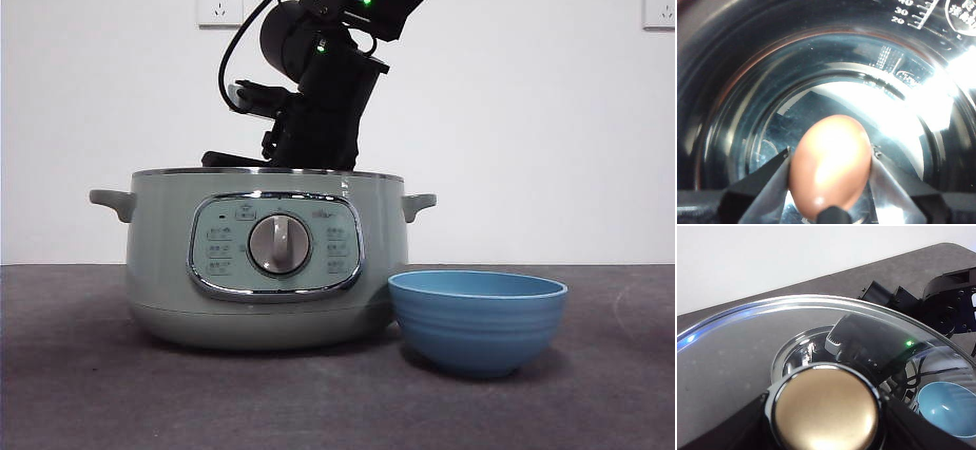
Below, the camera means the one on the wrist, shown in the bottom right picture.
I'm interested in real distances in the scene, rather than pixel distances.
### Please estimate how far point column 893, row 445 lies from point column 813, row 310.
They're about 12.6 cm apart.

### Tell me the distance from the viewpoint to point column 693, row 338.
Its depth is about 18.2 cm.

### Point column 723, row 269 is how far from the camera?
Point column 723, row 269 sits about 82.6 cm away.

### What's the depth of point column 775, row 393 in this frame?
About 10.6 cm from the camera.

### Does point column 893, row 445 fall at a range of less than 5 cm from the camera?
no

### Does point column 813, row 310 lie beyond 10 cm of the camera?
yes

